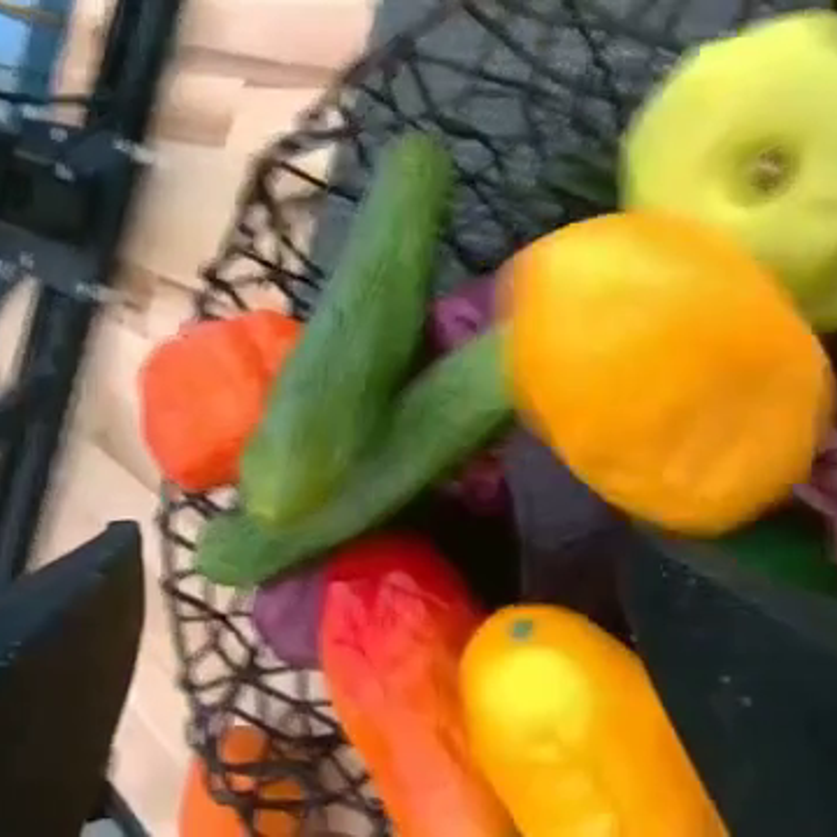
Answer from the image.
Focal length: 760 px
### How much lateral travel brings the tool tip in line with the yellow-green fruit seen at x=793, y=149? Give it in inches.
Right by 3.6 inches.

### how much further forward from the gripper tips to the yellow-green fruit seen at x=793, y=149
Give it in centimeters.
7.8 centimeters.

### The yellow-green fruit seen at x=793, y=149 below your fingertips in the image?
No.

